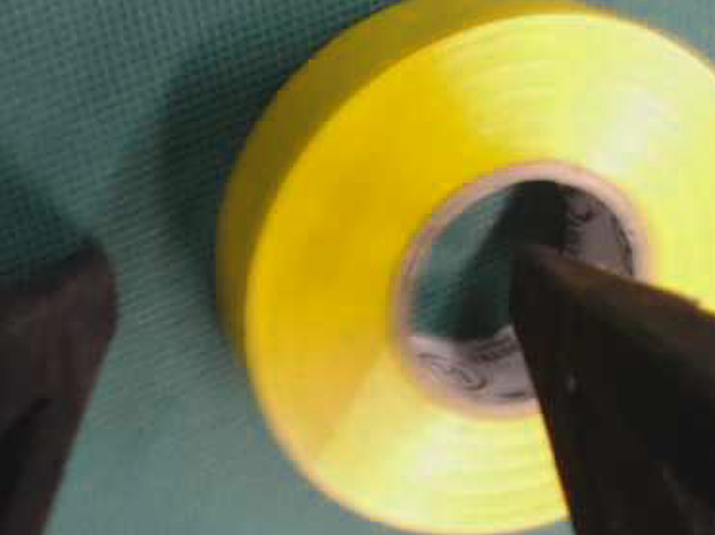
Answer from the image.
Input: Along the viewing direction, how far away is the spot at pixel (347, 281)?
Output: Approximately 152 millimetres.
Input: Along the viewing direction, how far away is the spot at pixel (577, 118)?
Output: Approximately 151 millimetres.
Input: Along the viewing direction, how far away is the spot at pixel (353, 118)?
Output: Approximately 143 millimetres.
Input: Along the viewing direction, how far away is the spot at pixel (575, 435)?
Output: Approximately 146 millimetres.
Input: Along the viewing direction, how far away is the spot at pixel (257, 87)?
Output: Approximately 159 millimetres.
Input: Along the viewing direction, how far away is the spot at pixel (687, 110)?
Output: Approximately 155 millimetres.
